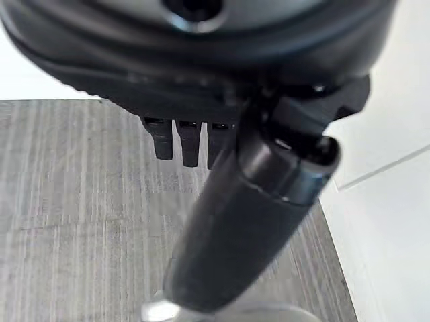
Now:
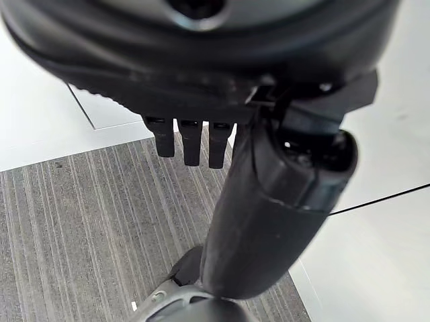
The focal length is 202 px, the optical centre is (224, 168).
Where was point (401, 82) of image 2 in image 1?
out of view
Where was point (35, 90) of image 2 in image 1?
hidden
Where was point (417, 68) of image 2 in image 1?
out of view
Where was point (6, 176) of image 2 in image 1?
hidden
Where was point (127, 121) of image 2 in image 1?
hidden
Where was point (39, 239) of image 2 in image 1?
[143, 152]
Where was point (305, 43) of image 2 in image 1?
on the gripper
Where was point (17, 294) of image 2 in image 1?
[122, 186]
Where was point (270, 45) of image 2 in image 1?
on the gripper
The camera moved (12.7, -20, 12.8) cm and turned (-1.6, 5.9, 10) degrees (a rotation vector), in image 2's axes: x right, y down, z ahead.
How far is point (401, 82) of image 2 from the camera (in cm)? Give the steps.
Same point in image 1: out of view, so can't triangulate
Depth by eye ≈ 20.6 cm
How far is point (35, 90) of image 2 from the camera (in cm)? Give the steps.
Same point in image 1: hidden, so can't triangulate
Depth by eye ≈ 37.4 cm
